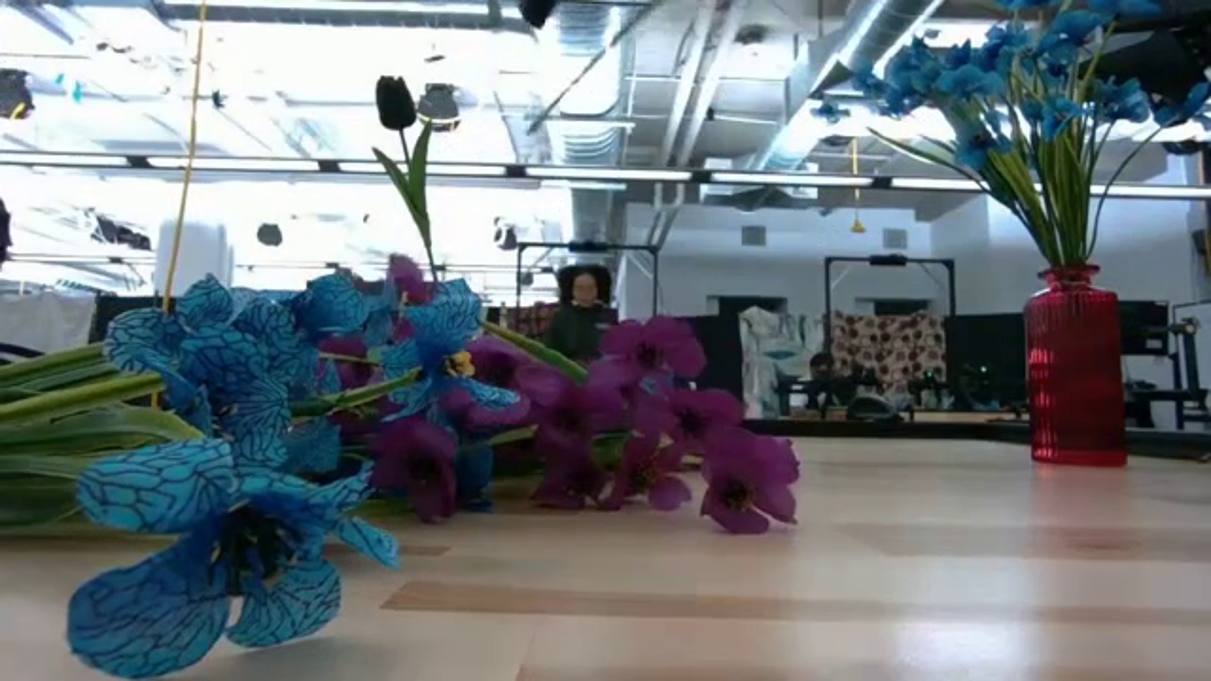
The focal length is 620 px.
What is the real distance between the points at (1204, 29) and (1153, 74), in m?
0.050
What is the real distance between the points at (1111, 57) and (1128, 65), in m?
0.012
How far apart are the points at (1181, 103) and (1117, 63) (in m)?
0.067
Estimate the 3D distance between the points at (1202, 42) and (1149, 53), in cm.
3.2
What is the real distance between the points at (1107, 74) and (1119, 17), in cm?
5.2
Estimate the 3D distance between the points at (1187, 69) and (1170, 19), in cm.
7.1
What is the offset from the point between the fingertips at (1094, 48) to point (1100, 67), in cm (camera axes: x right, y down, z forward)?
1.8, 0.6, 1.7
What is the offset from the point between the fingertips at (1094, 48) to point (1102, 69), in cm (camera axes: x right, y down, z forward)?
1.9, 0.7, 1.7
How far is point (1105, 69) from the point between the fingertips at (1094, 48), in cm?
2.7
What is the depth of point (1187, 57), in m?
0.440
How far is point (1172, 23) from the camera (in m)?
0.394
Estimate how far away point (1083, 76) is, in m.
0.451
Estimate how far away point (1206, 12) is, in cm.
38.2
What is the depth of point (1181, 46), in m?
0.443
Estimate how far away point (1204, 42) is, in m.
0.436
